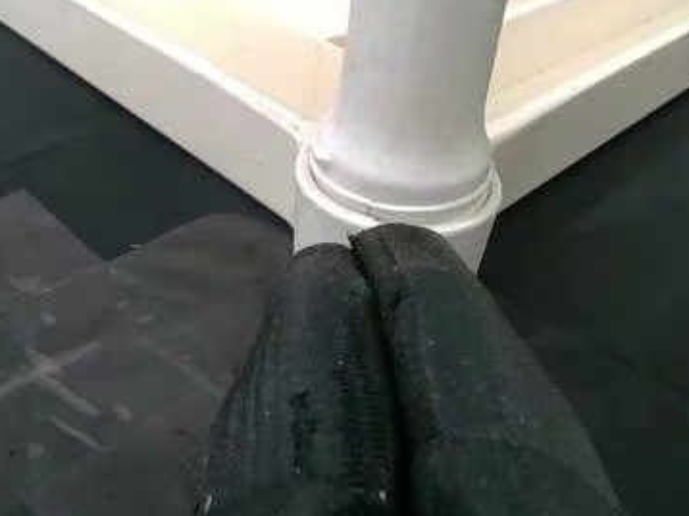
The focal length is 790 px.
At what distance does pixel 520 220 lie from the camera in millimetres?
229

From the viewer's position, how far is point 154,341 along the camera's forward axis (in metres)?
0.180

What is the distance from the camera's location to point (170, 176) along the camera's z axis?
22.8cm

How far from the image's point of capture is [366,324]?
0.073 metres

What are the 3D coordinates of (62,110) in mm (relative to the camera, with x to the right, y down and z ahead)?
(-95, -49, 256)

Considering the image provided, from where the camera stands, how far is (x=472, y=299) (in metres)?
0.078

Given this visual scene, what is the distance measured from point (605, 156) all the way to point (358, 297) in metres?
0.203

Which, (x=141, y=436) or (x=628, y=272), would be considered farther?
(x=628, y=272)

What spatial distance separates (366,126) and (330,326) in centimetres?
9.0

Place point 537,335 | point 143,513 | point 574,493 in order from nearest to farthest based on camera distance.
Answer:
point 574,493, point 143,513, point 537,335

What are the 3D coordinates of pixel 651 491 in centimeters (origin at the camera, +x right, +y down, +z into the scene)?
(6.2, 4.7, 16.6)

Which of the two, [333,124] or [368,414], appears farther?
[333,124]

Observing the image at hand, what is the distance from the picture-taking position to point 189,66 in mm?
215

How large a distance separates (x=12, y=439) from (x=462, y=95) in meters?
0.112

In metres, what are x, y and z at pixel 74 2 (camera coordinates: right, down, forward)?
(-0.089, -0.084, 0.247)

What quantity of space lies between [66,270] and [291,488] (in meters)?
0.154

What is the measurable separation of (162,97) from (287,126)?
55 millimetres

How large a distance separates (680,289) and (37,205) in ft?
0.590

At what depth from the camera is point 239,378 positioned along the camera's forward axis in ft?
0.225

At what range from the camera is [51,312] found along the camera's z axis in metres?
0.185

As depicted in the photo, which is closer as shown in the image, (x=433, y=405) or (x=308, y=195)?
(x=433, y=405)

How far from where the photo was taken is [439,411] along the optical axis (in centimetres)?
6.5

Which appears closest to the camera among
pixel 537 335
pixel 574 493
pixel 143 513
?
pixel 574 493
